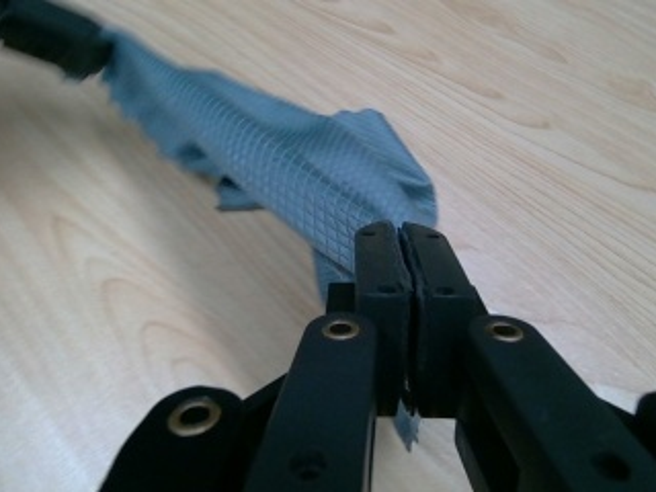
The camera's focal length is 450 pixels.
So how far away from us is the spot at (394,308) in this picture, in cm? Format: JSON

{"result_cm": 7.8}

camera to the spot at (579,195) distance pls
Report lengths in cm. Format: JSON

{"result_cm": 22.2}

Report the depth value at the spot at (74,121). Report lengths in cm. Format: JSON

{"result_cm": 25.3}

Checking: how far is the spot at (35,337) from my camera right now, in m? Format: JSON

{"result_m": 0.193}

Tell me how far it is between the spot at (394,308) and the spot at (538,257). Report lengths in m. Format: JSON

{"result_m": 0.154}

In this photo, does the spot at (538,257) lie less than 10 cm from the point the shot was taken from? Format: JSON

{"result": false}

